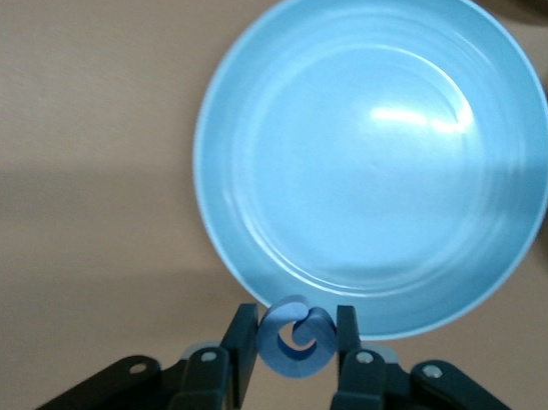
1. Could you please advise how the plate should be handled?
Please grip it gently by the rim and keep it level, as its surface looks smooth and glossy.
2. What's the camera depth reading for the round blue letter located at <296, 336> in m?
0.153 meters
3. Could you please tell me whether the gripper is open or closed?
The gripper's jaws are partly open, with a small curled item between them.
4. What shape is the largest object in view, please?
It is round.
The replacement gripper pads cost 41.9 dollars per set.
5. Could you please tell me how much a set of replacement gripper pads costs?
41.9 dollars
